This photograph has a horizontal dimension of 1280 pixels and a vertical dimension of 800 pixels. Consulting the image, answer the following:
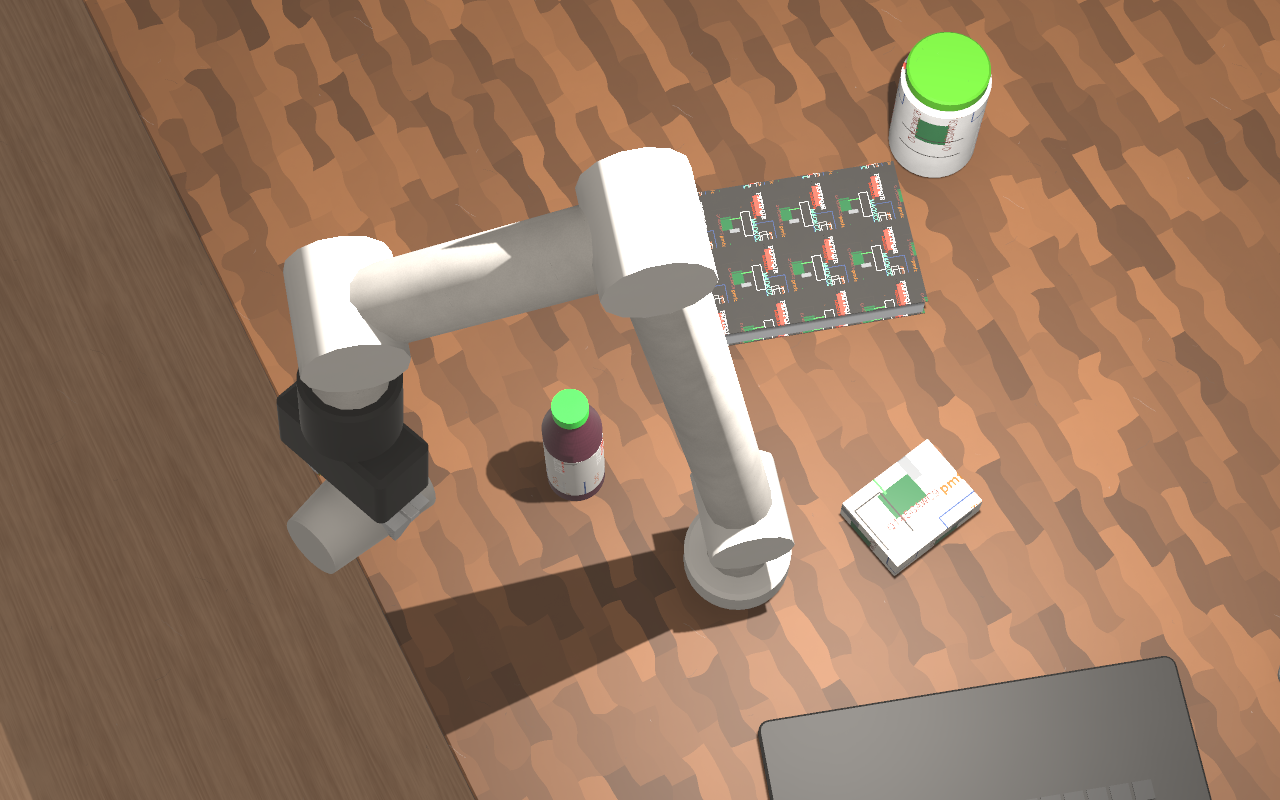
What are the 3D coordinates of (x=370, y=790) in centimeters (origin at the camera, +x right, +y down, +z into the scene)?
(-33.5, 48.6, 277.0)

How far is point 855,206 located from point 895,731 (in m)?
0.477

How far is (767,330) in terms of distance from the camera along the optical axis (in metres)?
1.964

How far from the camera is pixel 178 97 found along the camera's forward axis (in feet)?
6.807

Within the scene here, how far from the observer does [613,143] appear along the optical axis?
2054 millimetres

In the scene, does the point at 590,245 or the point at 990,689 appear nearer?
the point at 590,245

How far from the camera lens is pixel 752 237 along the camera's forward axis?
1.987 m

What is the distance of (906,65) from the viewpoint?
1.934m

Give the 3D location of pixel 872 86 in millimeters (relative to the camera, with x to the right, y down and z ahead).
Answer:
(217, -292, 2075)

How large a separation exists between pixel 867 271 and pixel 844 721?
0.405 metres

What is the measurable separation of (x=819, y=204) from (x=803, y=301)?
9.7 centimetres

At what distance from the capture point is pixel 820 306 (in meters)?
1.961

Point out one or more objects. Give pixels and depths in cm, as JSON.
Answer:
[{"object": "box", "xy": [910, 507], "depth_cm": 188.9}, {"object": "bottle", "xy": [573, 446], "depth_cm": 181.2}]

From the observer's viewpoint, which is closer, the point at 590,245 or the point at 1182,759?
the point at 590,245

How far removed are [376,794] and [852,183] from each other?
114.8cm

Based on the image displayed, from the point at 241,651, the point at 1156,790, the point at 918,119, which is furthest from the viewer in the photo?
the point at 241,651

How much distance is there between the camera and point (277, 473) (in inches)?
115.32

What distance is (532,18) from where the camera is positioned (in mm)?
2105
